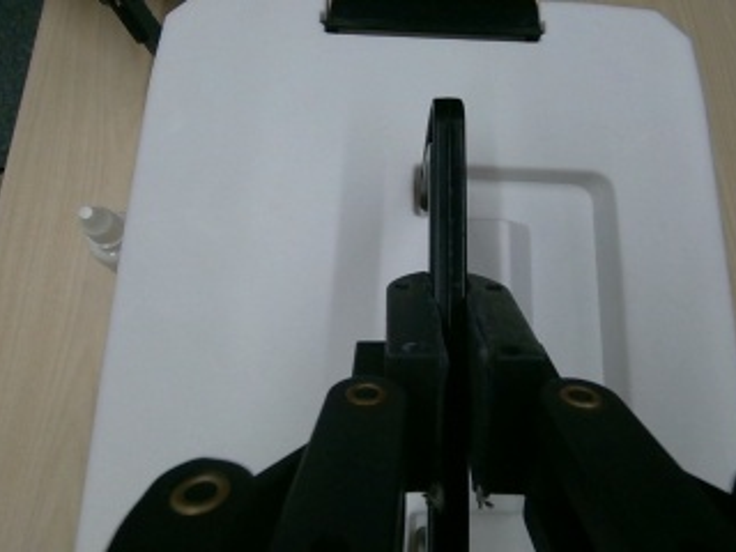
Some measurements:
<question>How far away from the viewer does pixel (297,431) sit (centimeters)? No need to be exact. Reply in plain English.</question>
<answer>Estimated at 11 cm.</answer>
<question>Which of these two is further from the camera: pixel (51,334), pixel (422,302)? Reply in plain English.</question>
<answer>Pixel (51,334), by depth.</answer>
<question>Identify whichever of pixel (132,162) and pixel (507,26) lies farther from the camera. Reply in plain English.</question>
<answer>My answer is pixel (132,162).</answer>
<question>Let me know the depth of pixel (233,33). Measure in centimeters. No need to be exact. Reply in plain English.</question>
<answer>Roughly 16 cm.</answer>
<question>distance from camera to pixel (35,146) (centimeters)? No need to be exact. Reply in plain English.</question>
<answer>Its depth is about 34 cm.</answer>
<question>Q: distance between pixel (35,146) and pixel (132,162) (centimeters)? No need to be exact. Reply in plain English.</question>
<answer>About 6 cm.</answer>
